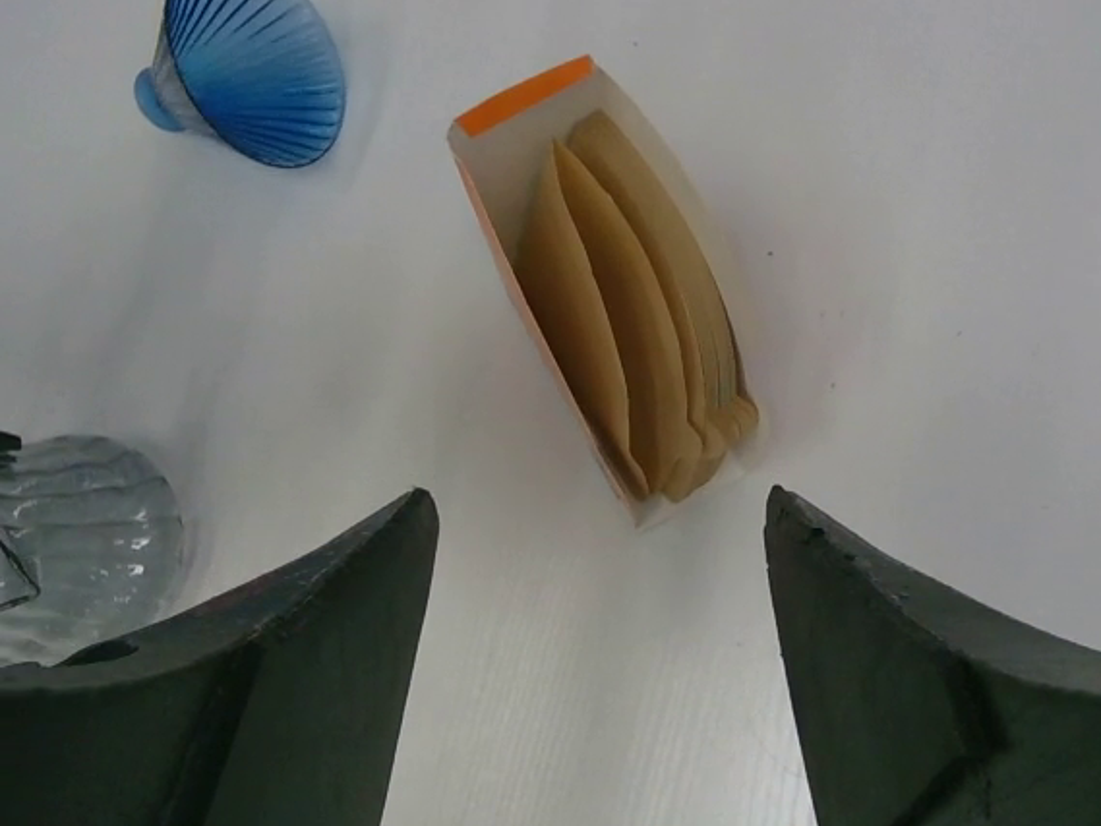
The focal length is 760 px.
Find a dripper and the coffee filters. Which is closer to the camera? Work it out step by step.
Dripper: at (242, 62), depth: about 38.3 cm
Coffee filters: at (639, 322), depth: about 26.5 cm
Compare the depths: 26.5 < 38.3
Closer to the camera: coffee filters
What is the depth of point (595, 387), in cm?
26.7
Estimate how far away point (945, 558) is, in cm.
31.5
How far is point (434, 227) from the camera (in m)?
0.369
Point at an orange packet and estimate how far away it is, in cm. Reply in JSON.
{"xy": [523, 95], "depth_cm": 22.4}
